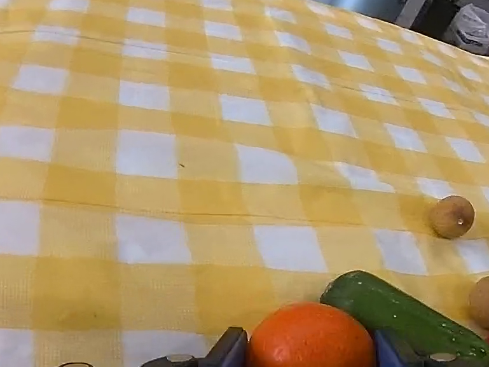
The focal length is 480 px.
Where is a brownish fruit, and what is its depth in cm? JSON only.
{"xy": [453, 215], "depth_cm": 26.4}
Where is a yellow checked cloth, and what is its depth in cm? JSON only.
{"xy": [57, 158], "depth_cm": 19.5}
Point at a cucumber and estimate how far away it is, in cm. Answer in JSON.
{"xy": [364, 296], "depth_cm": 17.9}
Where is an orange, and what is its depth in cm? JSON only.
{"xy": [311, 362], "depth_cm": 12.9}
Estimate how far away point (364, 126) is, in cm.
32.5
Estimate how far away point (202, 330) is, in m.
0.17
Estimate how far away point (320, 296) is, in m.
0.19
